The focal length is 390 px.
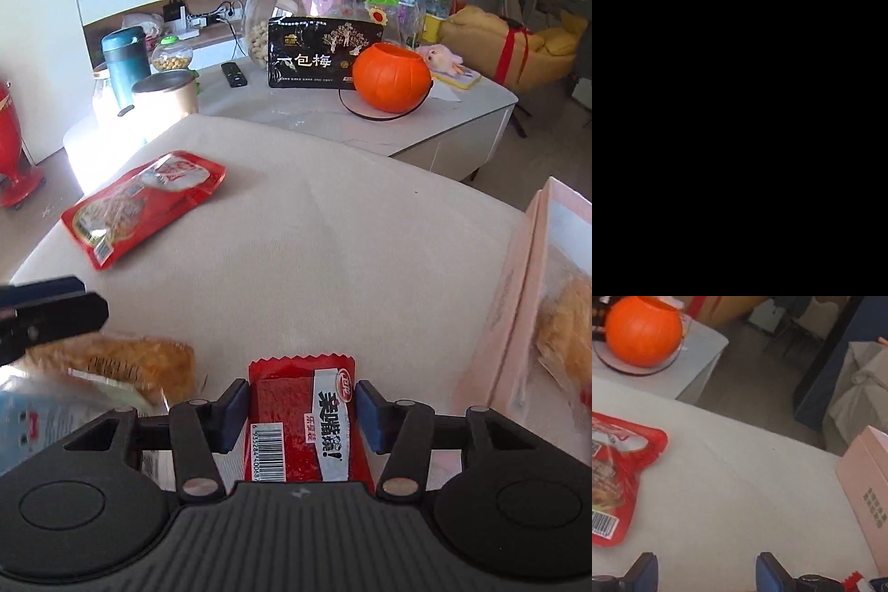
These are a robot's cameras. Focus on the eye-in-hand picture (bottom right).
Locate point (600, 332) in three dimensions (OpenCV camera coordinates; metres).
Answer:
(-0.283, -0.235, 0.741)

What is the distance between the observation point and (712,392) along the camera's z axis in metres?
1.970

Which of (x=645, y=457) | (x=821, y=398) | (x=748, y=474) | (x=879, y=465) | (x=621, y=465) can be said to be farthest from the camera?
(x=821, y=398)

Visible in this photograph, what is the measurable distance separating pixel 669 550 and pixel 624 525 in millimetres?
33

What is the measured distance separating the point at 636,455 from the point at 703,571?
0.297 ft

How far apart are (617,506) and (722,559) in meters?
0.075

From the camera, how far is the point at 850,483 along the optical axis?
404 millimetres

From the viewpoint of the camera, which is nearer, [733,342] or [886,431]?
[886,431]

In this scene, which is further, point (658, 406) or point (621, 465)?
point (658, 406)

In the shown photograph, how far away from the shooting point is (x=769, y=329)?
4138 mm

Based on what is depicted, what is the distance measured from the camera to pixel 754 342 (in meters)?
3.494

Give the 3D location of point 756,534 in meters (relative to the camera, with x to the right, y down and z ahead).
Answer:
(0.013, 0.065, 0.274)

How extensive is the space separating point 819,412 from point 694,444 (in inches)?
76.32

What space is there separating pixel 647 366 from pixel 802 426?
1595 mm

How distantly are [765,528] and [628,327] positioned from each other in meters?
0.523

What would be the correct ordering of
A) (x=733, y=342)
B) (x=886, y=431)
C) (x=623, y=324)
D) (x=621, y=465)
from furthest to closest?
1. (x=733, y=342)
2. (x=886, y=431)
3. (x=623, y=324)
4. (x=621, y=465)

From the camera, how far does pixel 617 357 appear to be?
2.326 feet

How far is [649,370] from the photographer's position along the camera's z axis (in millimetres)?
735

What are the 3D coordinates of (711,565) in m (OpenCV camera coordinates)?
(-0.017, 0.074, 0.227)

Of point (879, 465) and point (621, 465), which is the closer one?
point (621, 465)

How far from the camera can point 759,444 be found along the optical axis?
40.1 centimetres

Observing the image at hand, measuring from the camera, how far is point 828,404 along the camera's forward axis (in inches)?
85.30

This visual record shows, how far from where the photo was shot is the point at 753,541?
266 mm
